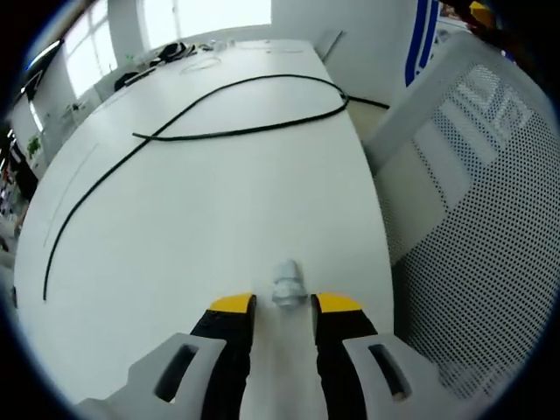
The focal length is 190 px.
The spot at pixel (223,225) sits 6 inches from the camera.
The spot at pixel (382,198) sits 7 inches from the camera.
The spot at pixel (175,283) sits 5 inches from the camera.
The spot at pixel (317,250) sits 6 inches from the camera.
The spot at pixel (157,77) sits 21 inches from the camera.
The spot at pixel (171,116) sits 11 inches from the camera.
